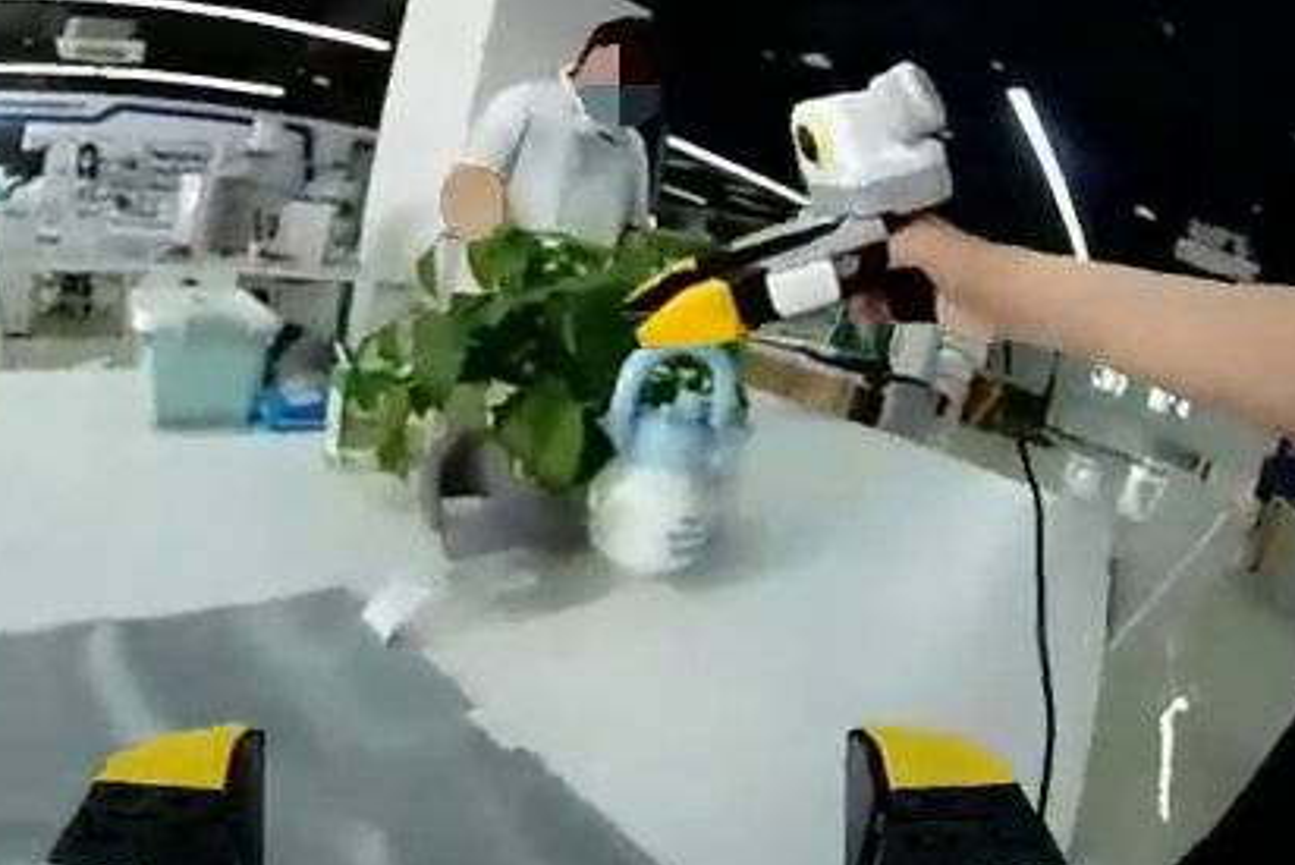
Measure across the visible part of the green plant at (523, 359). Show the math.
True size ≈ 20.5 cm
Edge pixels: (521, 469), (526, 230)
Size in pixels = sqrt((526 - 521)^2 + (469 - 230)^2) = 239 px
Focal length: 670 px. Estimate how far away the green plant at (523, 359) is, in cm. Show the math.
Depth = focal length * true size / size in pixels = 670 * 20.5 / 239 = 57.5 cm
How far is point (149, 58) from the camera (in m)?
4.365
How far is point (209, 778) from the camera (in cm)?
8.3
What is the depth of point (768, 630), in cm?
50.6
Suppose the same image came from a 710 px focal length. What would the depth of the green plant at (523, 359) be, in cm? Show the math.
Depth = focal length * true size / size in pixels = 710 * 20.5 / 239 = 60.9 cm
